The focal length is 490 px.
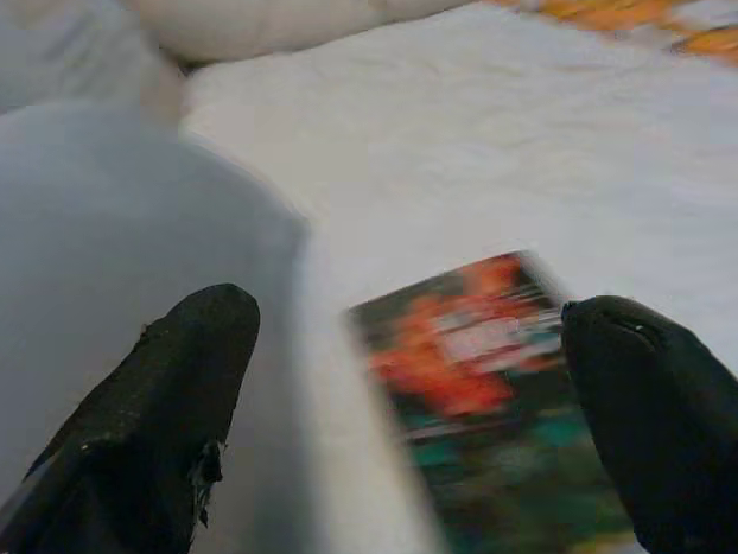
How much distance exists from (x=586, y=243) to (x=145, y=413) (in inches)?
16.36

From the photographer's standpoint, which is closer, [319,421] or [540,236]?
[319,421]

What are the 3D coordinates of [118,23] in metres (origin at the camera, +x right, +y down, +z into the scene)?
(-0.398, -0.403, 0.767)

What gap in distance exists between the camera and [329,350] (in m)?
0.36

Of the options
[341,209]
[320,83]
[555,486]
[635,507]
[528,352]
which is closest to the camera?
[635,507]

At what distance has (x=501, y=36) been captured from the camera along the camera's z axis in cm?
87.3

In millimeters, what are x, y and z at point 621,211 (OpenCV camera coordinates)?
(230, -60, 440)

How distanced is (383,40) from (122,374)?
1013 mm

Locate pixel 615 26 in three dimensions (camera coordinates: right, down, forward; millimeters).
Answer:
(416, -424, 814)

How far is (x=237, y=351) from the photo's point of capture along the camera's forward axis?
9.1cm

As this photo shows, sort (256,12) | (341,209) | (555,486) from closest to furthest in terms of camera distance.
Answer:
(555,486), (341,209), (256,12)

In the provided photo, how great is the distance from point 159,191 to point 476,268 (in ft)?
0.76

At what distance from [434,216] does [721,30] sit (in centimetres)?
59.7

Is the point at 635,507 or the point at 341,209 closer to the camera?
the point at 635,507

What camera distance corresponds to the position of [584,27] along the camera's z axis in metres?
0.84

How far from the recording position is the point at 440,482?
265 mm

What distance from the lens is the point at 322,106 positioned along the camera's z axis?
76.7 cm

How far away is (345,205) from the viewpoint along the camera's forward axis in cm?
51.9

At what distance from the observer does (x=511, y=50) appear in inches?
32.28

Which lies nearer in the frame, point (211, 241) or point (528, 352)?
point (211, 241)

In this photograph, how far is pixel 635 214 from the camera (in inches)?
17.16

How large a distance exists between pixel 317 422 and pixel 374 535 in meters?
0.08

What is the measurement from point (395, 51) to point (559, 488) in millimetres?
837
